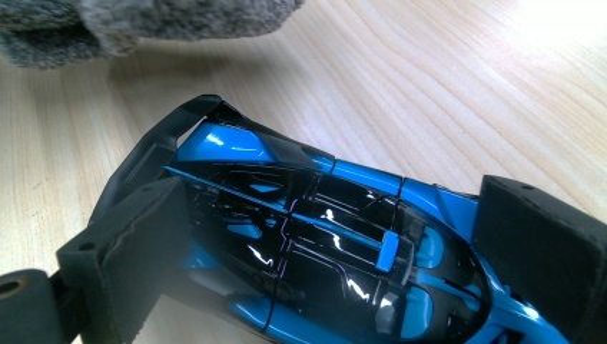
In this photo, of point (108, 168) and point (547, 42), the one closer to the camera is point (108, 168).
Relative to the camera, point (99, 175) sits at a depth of 14.2 cm.
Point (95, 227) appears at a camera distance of 6.2 cm.
